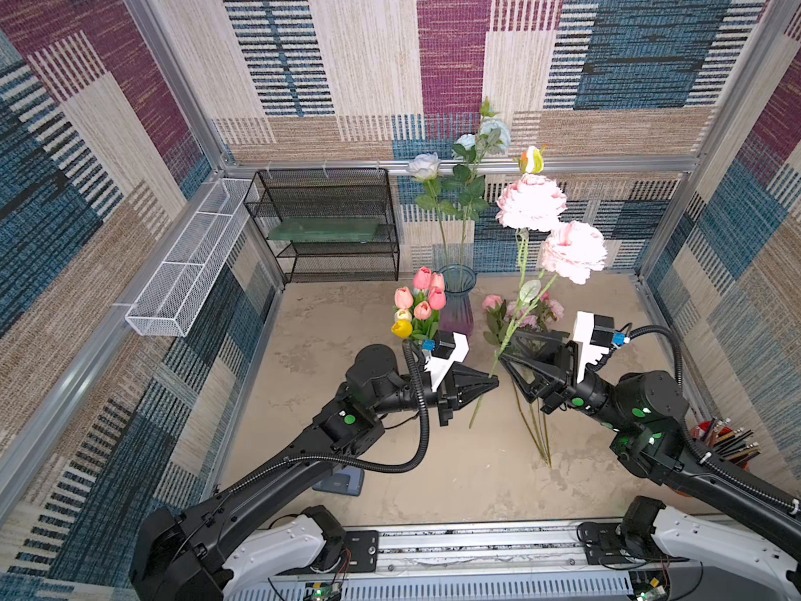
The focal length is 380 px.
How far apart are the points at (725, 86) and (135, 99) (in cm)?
120.5
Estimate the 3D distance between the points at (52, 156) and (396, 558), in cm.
87.5
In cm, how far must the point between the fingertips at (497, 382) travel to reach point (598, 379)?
15.5
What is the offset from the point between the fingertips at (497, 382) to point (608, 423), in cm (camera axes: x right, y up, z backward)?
14.5, -4.4, 7.8
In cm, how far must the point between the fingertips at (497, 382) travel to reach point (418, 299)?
24.9
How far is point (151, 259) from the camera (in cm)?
72.3
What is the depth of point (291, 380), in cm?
101.6
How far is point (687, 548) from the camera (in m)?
0.592
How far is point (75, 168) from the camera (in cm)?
58.5
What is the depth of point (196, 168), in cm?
87.4
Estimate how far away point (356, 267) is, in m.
1.249
